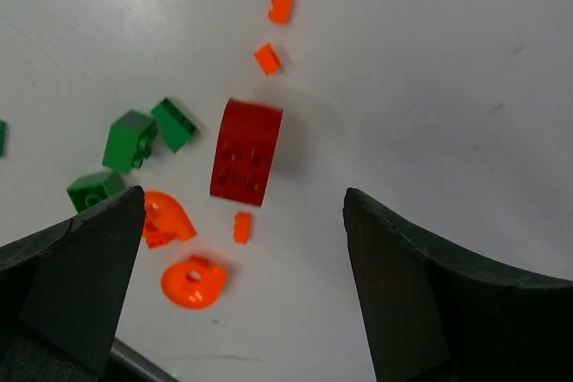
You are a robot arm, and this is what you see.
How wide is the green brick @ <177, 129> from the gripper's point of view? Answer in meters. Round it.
0.02 m

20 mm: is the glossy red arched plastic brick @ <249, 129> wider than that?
yes

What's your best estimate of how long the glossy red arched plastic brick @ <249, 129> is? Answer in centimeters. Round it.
6 cm

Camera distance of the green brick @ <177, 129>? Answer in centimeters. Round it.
26 cm

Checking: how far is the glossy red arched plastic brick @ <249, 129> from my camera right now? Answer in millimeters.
218 mm

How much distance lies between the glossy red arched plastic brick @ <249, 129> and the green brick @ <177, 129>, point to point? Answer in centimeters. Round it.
7 cm

